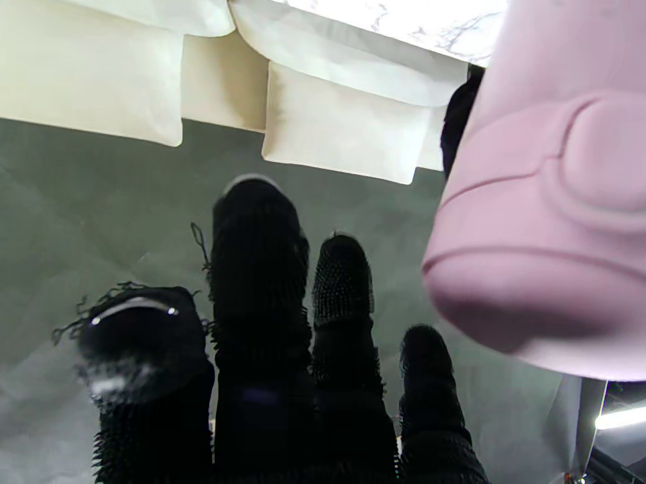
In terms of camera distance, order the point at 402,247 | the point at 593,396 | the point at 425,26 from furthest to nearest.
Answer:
1. the point at 593,396
2. the point at 402,247
3. the point at 425,26

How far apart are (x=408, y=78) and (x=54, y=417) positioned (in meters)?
0.740

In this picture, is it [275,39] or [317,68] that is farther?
[317,68]

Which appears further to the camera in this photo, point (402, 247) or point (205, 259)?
point (402, 247)

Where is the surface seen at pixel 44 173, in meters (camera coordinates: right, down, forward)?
(-0.331, -0.082, 0.455)

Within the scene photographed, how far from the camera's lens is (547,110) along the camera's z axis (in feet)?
0.267

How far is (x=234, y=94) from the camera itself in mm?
556

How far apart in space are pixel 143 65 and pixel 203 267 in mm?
282

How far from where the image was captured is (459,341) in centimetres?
86.2

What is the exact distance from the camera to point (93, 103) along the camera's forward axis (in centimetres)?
47.0

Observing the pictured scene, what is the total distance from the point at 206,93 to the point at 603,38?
0.534m

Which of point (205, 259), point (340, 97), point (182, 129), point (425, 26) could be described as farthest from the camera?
point (340, 97)

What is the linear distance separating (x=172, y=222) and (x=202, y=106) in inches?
6.69

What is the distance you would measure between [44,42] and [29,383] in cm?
41.1

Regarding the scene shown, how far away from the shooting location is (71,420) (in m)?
0.495

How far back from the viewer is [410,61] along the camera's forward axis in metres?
0.642

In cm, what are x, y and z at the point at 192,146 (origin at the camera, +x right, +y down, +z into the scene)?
(-18.5, -13.5, 53.5)

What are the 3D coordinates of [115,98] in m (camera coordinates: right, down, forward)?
(-0.262, -0.182, 0.481)

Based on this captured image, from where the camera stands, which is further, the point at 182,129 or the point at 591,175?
the point at 182,129

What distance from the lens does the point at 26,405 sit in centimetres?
46.9

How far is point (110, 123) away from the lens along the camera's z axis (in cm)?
48.2

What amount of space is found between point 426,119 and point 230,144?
0.377 meters

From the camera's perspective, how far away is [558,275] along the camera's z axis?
0.070 meters
